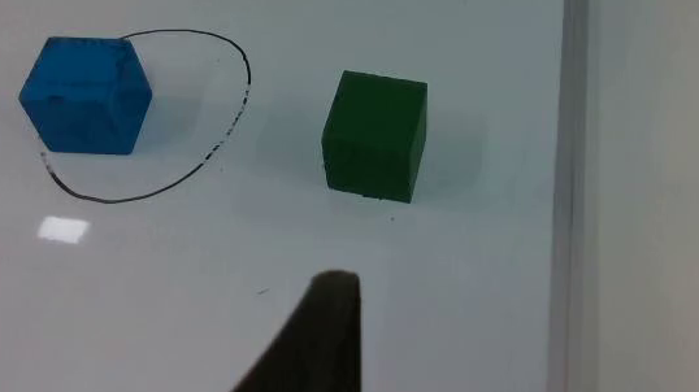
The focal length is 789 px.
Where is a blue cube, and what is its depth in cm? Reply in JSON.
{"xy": [89, 93], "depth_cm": 43.0}
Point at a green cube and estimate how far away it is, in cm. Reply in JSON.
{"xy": [377, 135], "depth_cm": 40.5}
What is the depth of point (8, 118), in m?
0.487
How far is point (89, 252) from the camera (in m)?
0.423
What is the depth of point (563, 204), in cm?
43.4
